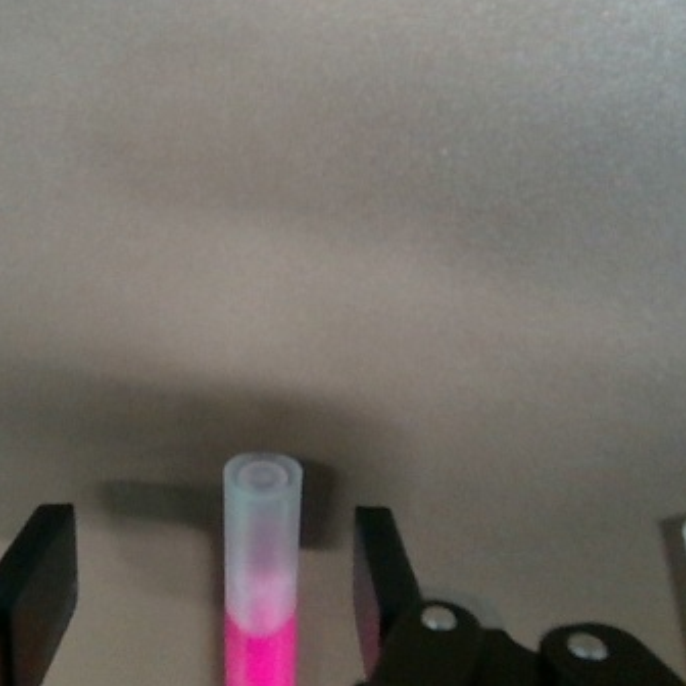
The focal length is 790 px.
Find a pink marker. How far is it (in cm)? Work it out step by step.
Pixel: (264, 619)
Opposite edges: (225, 607), (297, 607)
Apparent size = 297 − 225 = 72 px
Actual size ≈ 1.5 cm
Depth = focal length × actual size ÷ apparent size = 790 × 1.5 ÷ 72 = 16.5 cm
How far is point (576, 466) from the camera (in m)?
0.16
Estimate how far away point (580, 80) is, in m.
0.13
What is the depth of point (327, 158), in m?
0.14
